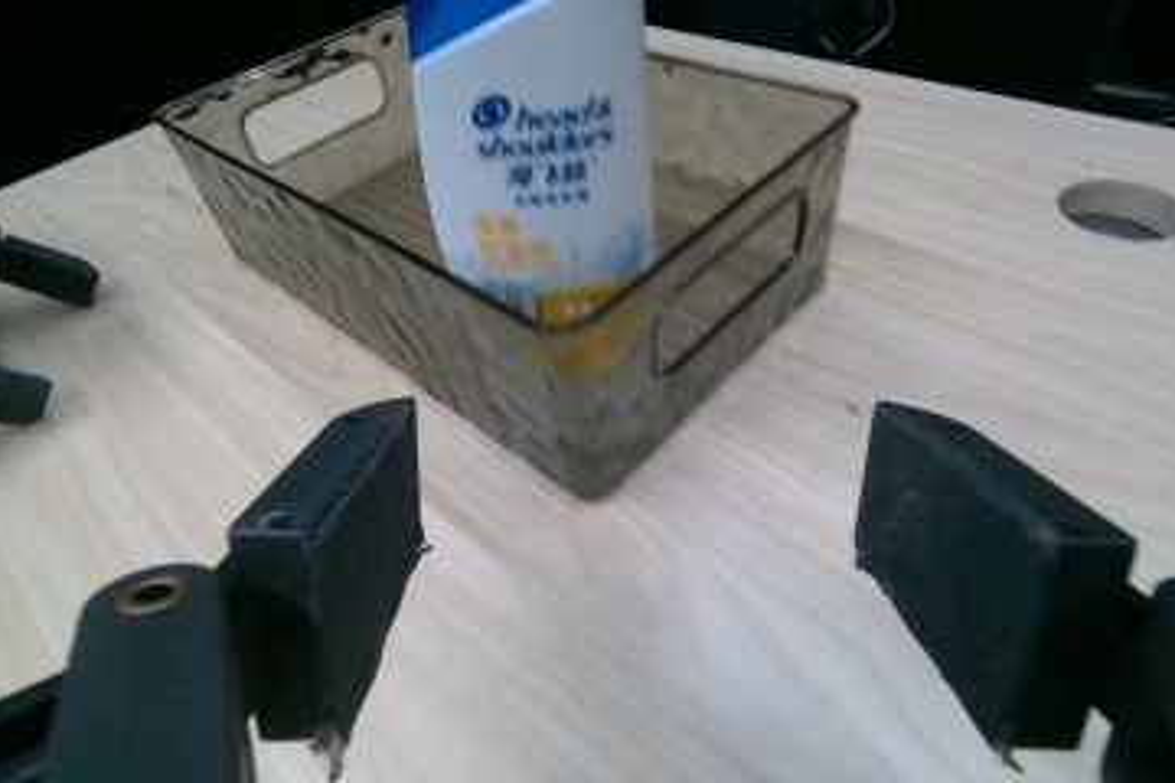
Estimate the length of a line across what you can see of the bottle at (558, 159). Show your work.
Real size ~ 5.7 cm
Opposite edges: (423, 165), (652, 156)
Apparent size = sqrt((652 - 423)**2 + (165 - 156)**2) = 229 px
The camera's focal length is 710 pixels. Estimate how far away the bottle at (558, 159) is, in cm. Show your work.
Depth = focal length * real size / apparent size = 710 * 5.7 / 229 = 17.7 cm
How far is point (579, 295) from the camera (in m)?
0.196
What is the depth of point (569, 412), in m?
0.204
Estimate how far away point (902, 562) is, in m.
0.090
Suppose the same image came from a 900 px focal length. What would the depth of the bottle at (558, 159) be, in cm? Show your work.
Depth = focal length * real size / apparent size = 900 * 5.7 / 229 = 22.4 cm
